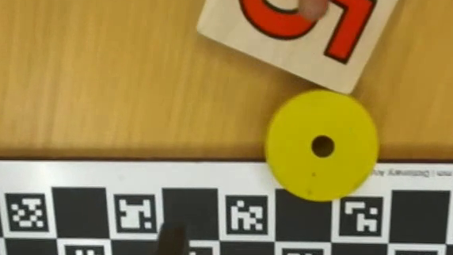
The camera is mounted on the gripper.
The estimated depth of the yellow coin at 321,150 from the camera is 19.3 centimeters.
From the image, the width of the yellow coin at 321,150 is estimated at 3.6 centimeters.
